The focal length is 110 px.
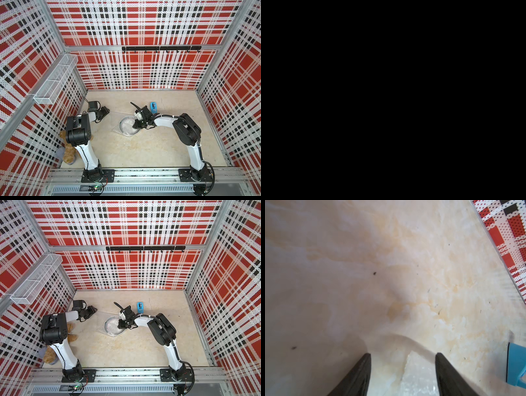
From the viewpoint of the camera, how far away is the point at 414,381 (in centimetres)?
12.4

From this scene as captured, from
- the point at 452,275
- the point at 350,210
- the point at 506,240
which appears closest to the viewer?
the point at 350,210

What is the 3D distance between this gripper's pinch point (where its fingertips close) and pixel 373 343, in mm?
28

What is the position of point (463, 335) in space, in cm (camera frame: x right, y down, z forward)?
(11.6, 5.8, 17.9)

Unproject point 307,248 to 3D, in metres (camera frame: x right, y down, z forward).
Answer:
(-0.062, -0.032, 0.080)

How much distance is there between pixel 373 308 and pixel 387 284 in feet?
0.086

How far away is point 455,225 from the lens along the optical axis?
17.7cm

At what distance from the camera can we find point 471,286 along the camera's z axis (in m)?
0.199

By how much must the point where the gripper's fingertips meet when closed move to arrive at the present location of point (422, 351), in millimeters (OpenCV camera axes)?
(28, 11, 36)

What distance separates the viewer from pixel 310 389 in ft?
0.260

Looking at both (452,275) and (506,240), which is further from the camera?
(506,240)

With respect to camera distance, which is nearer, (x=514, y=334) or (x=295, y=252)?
(x=295, y=252)

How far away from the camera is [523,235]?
27.8 centimetres

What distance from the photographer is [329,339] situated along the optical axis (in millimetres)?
85

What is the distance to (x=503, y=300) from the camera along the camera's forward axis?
0.290m

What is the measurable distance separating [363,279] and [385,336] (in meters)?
0.054

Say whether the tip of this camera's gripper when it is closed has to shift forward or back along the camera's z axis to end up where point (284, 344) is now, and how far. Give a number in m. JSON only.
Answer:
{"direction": "back", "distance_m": 0.022}

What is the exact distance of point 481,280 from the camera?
220 millimetres

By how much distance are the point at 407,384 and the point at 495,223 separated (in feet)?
1.333

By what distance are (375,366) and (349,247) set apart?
0.331 feet

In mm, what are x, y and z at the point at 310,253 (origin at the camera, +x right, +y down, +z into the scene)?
(-60, -30, 81)

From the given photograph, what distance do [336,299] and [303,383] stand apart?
0.185 feet

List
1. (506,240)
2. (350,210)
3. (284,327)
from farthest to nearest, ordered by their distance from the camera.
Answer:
(506,240)
(350,210)
(284,327)

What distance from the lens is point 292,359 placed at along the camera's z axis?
0.247 feet

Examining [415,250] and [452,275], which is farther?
[452,275]

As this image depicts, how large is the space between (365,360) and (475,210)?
36.5cm

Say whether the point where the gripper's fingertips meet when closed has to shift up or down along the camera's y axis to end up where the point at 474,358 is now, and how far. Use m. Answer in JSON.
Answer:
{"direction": "down", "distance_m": 0.055}
